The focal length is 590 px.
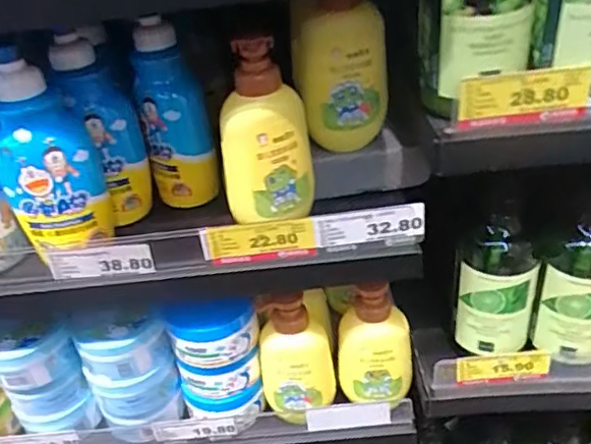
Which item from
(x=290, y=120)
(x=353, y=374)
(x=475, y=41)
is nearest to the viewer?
(x=475, y=41)

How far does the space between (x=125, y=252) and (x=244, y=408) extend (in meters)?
0.24

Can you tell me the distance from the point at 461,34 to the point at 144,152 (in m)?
0.30

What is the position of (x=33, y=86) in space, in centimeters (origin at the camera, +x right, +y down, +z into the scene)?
(-20.6, -10.6, 45.7)

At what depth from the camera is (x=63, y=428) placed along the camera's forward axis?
0.64 m

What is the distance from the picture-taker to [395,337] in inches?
23.68

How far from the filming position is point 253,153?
0.47 m

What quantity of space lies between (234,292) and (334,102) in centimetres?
18.6

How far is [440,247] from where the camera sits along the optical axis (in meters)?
0.65

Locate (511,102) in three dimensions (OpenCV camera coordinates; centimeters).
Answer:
(16.1, -8.9, 45.0)

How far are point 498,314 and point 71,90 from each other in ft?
1.47

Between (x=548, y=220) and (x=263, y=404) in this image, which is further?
(x=263, y=404)

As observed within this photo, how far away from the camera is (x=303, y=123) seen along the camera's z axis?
497 millimetres

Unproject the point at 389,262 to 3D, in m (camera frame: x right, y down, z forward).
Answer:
(0.080, 0.034, 0.513)

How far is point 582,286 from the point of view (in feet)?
1.86

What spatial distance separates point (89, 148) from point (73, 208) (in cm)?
5.2

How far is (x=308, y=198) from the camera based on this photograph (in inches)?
20.71

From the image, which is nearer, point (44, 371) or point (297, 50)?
point (297, 50)

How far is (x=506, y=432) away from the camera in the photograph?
72.2cm

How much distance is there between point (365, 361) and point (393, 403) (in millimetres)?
70

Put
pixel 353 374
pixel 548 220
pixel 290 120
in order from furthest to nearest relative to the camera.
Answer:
pixel 353 374
pixel 548 220
pixel 290 120

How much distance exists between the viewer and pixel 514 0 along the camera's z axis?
417 millimetres

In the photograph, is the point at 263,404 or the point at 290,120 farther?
the point at 263,404
